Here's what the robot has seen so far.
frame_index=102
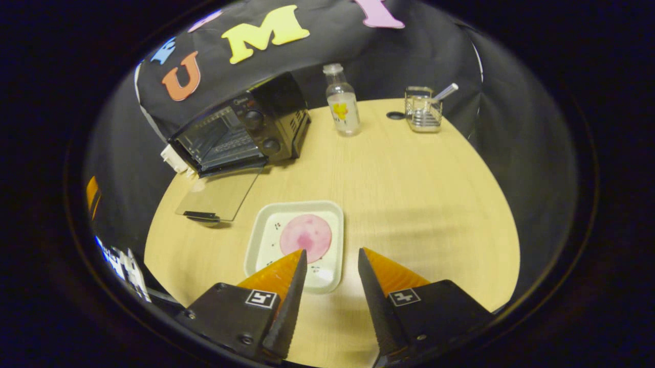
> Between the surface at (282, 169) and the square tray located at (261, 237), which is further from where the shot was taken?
surface at (282, 169)
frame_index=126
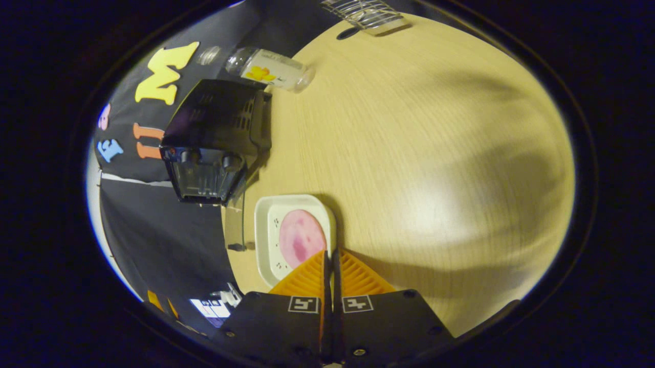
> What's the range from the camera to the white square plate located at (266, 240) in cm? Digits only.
22.7
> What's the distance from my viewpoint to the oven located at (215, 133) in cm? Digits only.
19.3
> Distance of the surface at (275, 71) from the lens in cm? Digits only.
15.5
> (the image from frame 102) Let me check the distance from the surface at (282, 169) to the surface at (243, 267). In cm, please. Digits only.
22.8
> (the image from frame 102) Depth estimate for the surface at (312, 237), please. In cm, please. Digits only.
21.5
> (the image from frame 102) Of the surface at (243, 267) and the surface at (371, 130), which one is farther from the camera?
surface at (371, 130)
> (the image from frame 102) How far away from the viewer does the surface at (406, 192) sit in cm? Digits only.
22.6
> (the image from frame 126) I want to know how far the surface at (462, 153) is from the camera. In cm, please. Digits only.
7.9
